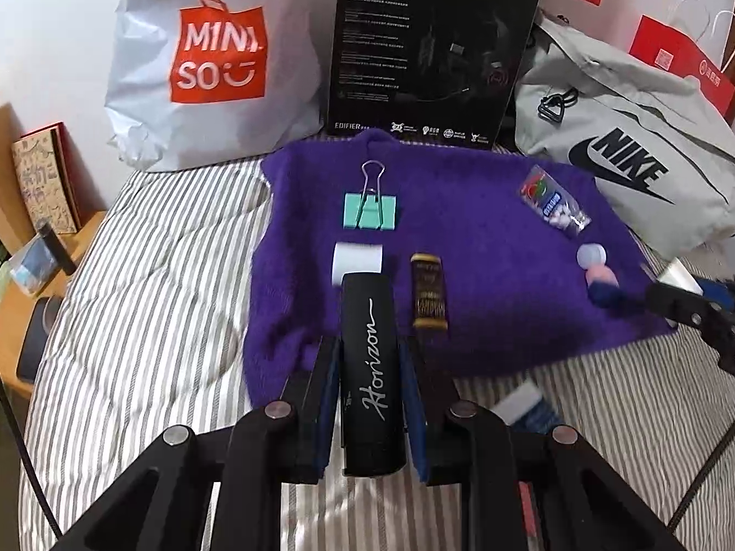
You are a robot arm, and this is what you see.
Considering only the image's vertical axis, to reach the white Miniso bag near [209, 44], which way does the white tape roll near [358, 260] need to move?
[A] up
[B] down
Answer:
A
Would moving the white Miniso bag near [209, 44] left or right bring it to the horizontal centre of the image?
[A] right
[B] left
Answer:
A
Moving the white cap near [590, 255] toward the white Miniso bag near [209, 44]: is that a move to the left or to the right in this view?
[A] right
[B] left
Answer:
B
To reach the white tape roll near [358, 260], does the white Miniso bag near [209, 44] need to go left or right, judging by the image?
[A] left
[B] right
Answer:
B
